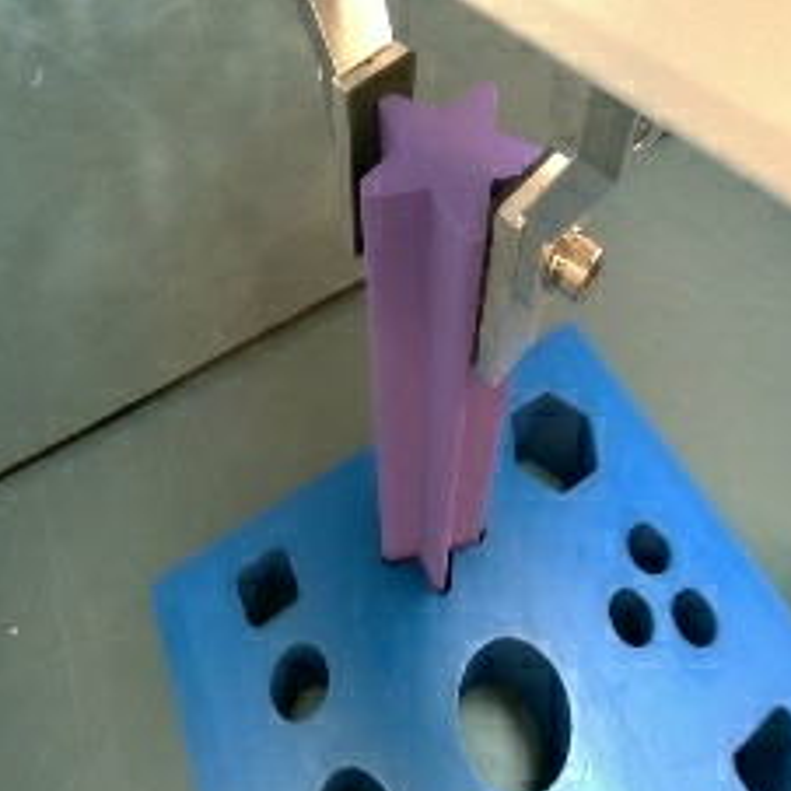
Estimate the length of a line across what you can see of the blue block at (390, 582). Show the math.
Real size ≈ 26.3 cm
Opposite edges: (159, 582), (764, 582)
Apparent size = 764 − 159 = 605 px
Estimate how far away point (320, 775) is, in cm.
20.2
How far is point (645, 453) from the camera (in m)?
0.267
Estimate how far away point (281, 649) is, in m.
0.222
